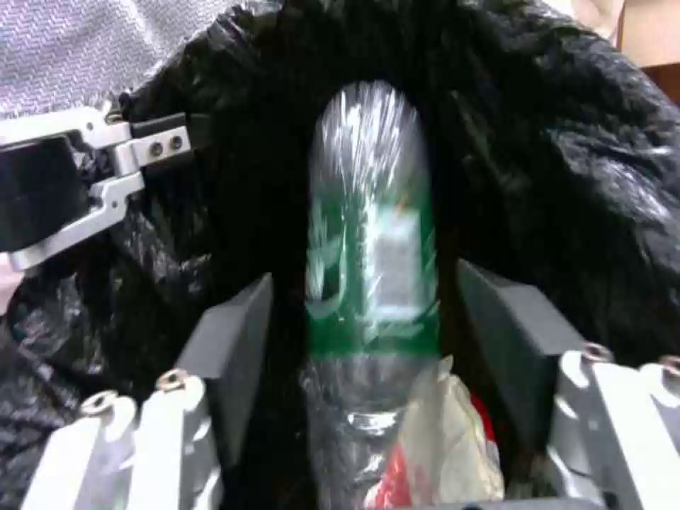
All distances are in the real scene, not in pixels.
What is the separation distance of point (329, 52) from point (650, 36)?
1.194 metres

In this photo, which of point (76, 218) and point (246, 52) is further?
point (246, 52)

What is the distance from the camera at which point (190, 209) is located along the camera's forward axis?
0.679ft

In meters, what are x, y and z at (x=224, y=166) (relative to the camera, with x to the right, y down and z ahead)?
(-0.072, -0.039, 0.215)

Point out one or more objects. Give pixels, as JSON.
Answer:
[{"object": "red snack bag", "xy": [389, 477]}]

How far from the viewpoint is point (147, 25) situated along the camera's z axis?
0.443 meters

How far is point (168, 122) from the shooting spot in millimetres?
185

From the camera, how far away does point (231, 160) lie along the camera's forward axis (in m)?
0.215

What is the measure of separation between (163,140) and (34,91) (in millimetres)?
341

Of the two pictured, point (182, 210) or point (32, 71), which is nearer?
point (182, 210)

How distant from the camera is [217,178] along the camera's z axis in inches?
8.48

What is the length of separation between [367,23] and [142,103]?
125 mm

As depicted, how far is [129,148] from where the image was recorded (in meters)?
0.168

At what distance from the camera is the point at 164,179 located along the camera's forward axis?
0.196 meters

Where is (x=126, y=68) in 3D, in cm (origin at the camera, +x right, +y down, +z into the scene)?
(-26.8, -17.1, 43.3)

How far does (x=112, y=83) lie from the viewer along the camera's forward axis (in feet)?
1.399

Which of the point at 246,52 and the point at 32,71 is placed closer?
the point at 246,52

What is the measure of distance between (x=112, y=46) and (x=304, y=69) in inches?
14.23
